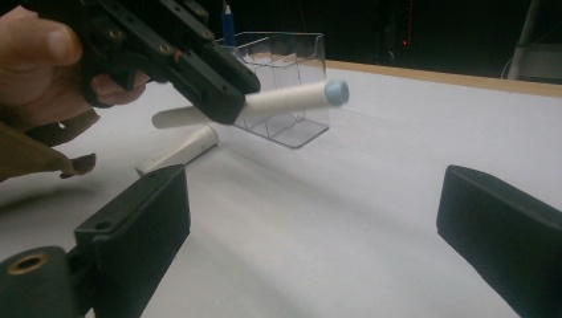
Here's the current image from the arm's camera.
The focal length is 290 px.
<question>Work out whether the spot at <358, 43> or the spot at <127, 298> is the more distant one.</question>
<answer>the spot at <358, 43></answer>
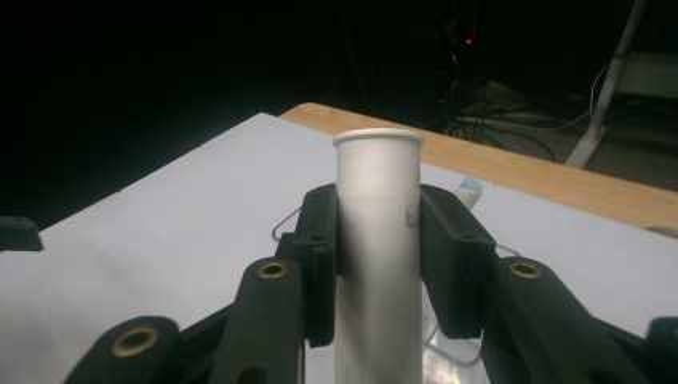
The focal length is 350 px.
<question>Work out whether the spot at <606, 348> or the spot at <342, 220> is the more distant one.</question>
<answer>the spot at <342, 220></answer>
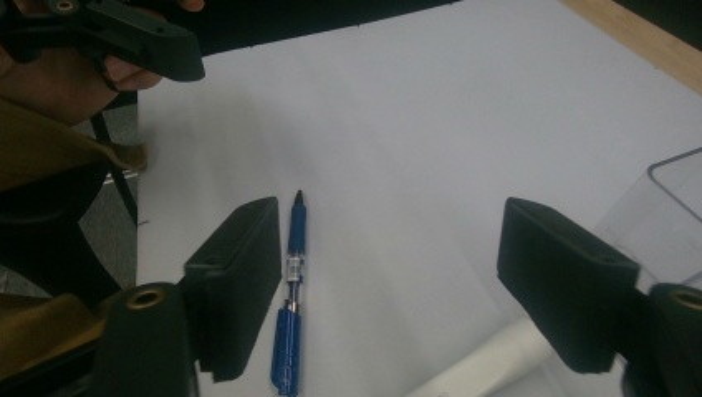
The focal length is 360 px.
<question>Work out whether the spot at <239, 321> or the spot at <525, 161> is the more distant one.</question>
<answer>the spot at <525, 161></answer>
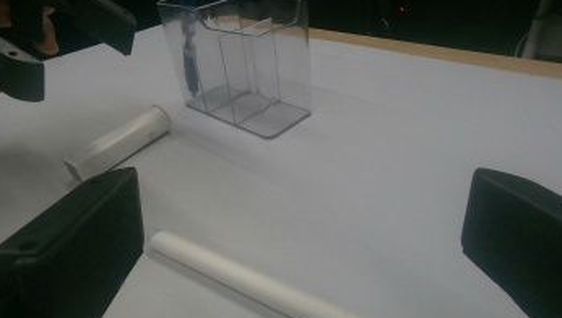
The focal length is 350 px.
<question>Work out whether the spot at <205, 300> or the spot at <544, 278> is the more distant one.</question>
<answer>the spot at <205, 300></answer>
